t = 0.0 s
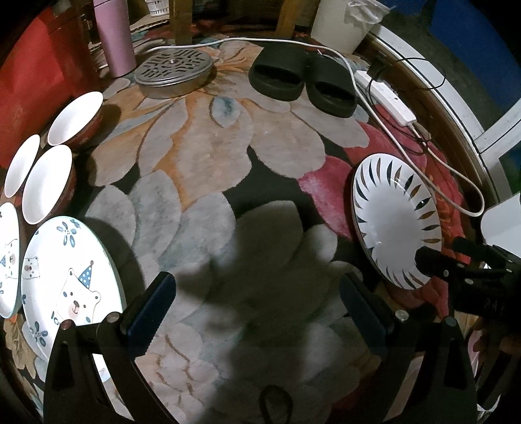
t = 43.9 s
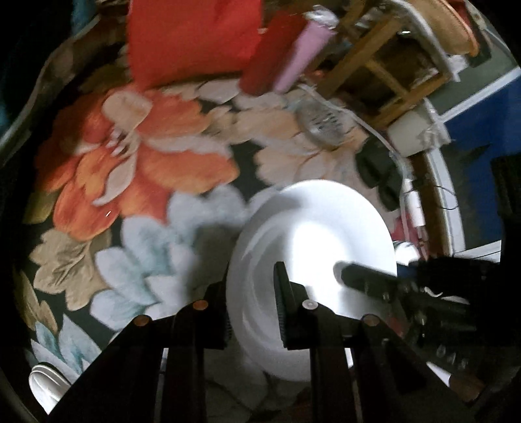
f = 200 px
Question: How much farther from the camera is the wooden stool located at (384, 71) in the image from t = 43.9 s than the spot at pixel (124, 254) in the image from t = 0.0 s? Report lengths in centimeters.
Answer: 20.4cm

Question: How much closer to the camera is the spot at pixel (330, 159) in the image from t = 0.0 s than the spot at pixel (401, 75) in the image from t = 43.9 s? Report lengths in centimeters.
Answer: 21.9cm

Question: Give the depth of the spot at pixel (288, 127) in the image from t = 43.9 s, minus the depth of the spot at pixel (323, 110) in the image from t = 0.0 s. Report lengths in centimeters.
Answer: 11.8cm

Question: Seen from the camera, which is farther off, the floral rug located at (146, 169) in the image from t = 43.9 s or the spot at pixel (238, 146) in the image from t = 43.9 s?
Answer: the spot at pixel (238, 146) in the image from t = 43.9 s

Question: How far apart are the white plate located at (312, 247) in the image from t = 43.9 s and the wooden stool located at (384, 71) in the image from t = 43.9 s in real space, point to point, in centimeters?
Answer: ~60.1cm

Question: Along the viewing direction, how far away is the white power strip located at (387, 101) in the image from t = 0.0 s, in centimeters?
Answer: ~33.6cm

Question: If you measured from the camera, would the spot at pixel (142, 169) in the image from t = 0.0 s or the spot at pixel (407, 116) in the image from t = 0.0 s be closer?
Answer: the spot at pixel (142, 169) in the image from t = 0.0 s

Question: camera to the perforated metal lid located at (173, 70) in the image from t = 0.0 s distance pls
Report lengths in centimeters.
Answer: ~23.1cm

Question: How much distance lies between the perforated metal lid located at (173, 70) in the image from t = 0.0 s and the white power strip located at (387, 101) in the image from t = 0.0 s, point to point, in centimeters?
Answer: ~44.4cm

